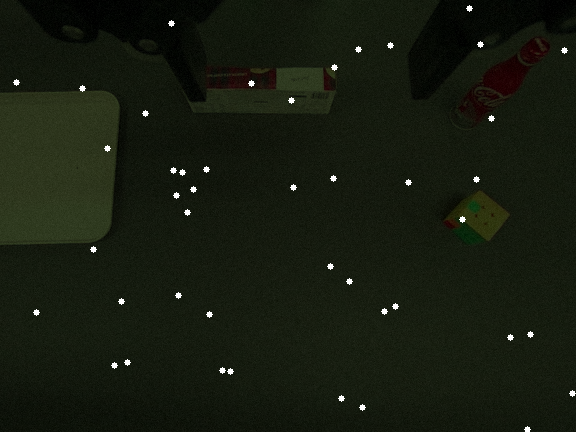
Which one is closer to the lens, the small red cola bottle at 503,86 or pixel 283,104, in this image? The small red cola bottle at 503,86
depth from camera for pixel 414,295 21.5 inches
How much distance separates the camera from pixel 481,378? 20.6 inches
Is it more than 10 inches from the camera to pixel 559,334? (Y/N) Y
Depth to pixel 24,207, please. 22.3 inches
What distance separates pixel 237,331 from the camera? 21.0 inches
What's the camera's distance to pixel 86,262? 21.7 inches
